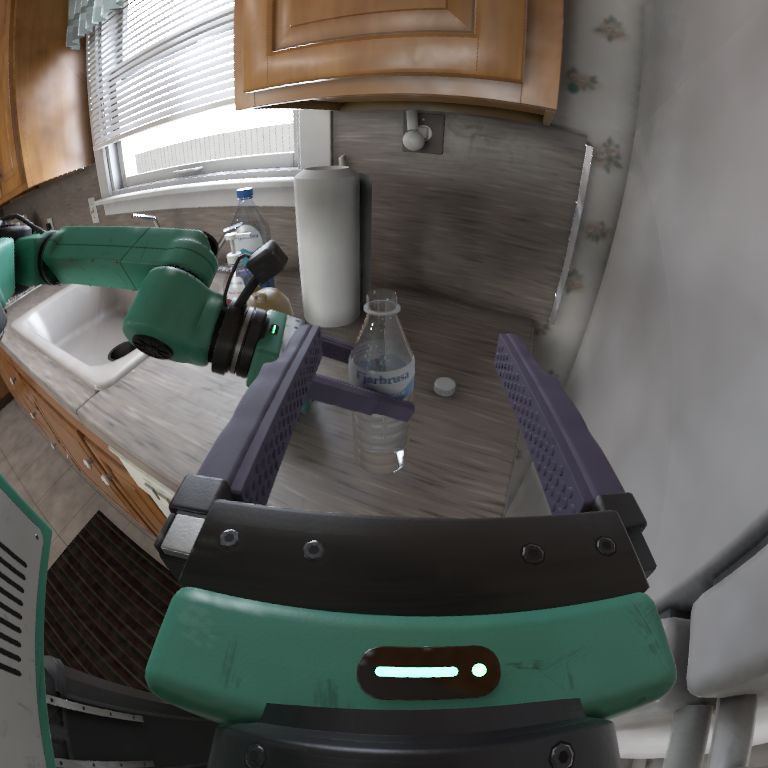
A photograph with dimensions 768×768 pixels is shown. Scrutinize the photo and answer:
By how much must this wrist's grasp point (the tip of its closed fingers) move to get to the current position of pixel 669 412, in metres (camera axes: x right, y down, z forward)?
(0.208, 0.040, 0.056)

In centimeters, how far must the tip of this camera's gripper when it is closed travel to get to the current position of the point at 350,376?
18.1

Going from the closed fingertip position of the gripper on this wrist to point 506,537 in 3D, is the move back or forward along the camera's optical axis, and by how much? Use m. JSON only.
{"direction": "back", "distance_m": 0.109}

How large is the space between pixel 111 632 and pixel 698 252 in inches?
68.09

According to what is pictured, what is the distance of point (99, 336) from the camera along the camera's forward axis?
97.6 cm

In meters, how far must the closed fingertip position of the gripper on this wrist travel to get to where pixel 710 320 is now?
0.216

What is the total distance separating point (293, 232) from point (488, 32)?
2.272 ft

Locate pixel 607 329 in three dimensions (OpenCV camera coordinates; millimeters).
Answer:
(352, -86, 502)

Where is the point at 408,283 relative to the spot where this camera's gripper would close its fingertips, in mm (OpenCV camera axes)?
(44, -212, 651)

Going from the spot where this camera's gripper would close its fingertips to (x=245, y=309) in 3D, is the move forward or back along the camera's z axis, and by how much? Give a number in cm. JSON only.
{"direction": "forward", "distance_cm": 12.6}

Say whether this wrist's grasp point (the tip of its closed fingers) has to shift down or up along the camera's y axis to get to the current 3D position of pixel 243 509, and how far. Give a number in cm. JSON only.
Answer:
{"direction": "down", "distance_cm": 4.1}

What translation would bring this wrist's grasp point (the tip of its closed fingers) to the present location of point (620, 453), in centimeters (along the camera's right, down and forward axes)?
(22.3, 8.7, 14.2)

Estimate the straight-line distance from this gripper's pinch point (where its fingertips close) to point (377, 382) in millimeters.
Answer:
157

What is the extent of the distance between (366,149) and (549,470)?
0.766 meters

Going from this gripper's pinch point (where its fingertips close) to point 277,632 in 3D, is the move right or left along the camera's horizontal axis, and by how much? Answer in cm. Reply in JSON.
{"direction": "left", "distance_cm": 2.7}

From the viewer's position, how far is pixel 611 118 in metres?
0.446

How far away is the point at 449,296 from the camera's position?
0.798 metres

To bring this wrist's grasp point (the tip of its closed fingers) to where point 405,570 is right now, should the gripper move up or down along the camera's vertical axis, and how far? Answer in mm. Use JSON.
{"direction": "down", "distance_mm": 47}

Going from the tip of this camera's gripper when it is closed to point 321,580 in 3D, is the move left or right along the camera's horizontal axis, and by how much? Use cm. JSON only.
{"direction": "left", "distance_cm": 2.1}

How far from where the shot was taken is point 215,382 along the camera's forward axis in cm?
55.5
